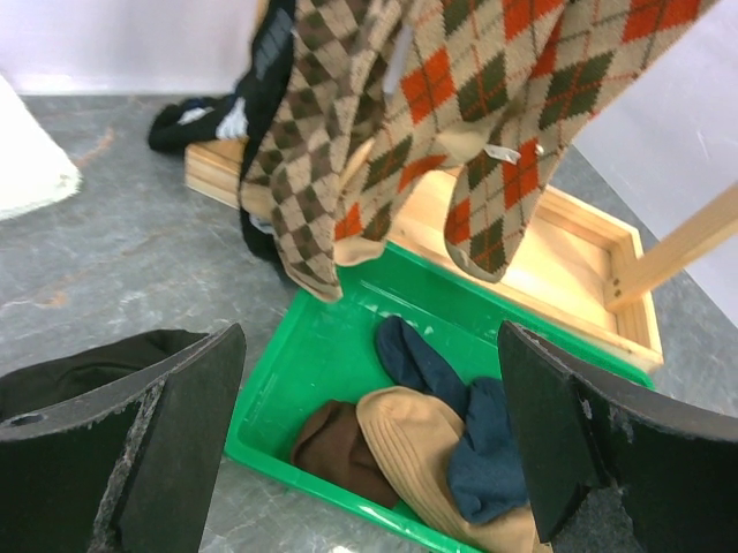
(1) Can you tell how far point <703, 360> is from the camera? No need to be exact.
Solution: 62cm
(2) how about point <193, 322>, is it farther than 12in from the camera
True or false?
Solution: True
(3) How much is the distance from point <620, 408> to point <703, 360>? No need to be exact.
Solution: 69cm
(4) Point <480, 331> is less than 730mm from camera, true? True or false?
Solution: True
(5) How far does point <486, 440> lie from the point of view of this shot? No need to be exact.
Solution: 39cm
